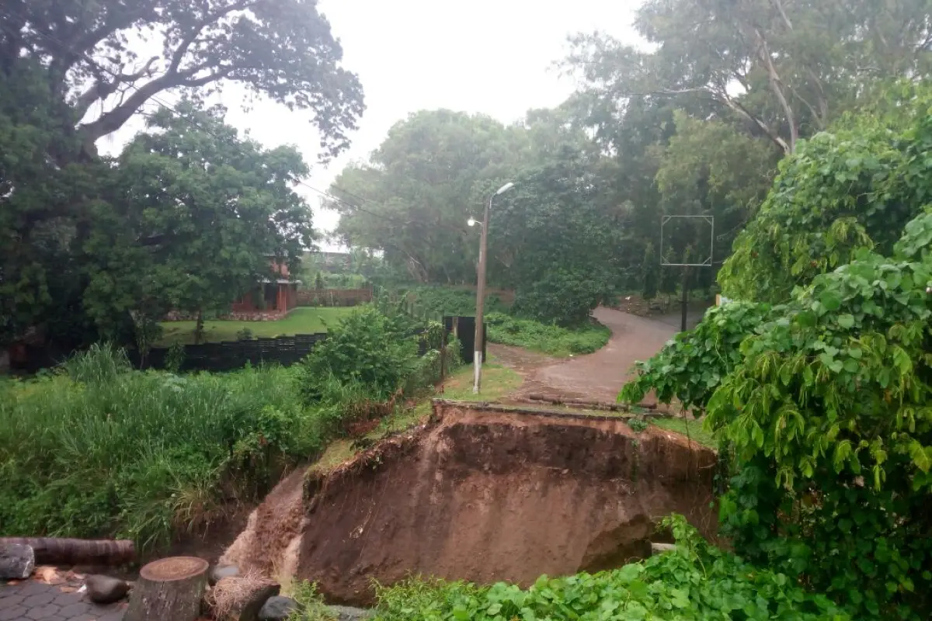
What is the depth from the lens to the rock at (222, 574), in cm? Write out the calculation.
Edge pixels: (209, 578), (238, 567)
Physical size parallel to the image plane ≈ 39.0 cm
Apparent size = √((238 − 209)² + (578 − 567)²) = 31 px
Focal length ≈ 570 px
Depth = focal length × physical size / apparent size = 570 × 39.0 / 31 = 717.1 cm
